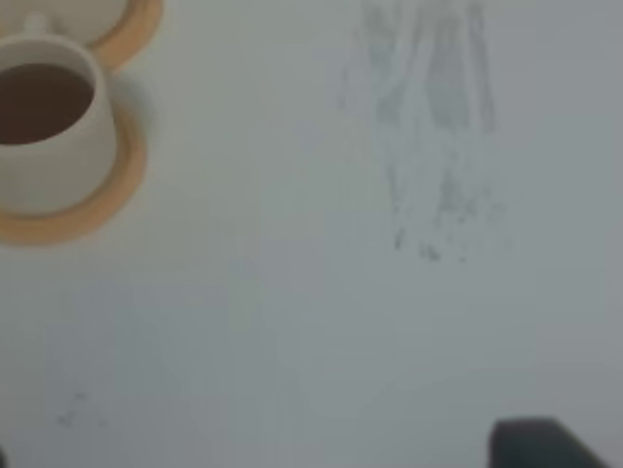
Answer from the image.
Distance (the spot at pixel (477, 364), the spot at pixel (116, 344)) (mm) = 112
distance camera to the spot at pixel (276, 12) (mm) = 508
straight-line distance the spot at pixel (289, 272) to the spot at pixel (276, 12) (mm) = 124
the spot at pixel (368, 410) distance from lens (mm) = 403
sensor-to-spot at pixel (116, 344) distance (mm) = 418
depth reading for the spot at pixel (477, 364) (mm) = 412
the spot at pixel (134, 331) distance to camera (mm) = 421
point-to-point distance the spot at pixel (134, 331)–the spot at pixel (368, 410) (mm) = 78
